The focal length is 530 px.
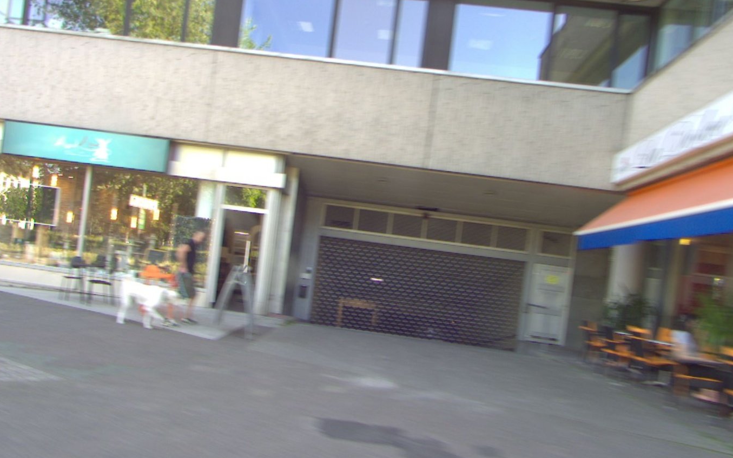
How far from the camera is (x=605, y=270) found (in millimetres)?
13976

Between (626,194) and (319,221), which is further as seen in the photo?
(319,221)

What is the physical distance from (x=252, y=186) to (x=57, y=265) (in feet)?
15.9

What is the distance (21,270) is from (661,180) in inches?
526

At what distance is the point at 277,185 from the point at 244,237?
6738 millimetres

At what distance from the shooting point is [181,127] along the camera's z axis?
11636 millimetres

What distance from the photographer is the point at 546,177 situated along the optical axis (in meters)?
11.3

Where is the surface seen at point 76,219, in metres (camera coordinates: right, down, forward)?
(-7.90, -0.24, 14.39)

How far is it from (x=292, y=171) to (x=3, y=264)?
6.85 metres

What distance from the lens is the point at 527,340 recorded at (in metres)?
14.0

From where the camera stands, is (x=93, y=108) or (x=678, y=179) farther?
(x=93, y=108)

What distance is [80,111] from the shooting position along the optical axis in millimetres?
11700

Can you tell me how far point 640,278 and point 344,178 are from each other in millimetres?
6887

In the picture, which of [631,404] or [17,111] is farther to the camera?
[17,111]

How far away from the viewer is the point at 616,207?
484 inches

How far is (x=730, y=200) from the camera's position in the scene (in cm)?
634

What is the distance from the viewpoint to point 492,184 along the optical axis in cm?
1193

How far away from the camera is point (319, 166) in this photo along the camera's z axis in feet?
40.2

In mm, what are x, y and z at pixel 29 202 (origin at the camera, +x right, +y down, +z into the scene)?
(-7713, -576, 12090)

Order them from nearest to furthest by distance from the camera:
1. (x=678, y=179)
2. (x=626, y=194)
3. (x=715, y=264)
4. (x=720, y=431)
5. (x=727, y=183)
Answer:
(x=720, y=431)
(x=727, y=183)
(x=678, y=179)
(x=626, y=194)
(x=715, y=264)

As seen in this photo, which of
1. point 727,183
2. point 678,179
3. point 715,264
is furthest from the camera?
point 715,264

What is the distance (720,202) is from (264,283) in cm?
832

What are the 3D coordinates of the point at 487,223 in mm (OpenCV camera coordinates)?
(3197, -123, 14314)
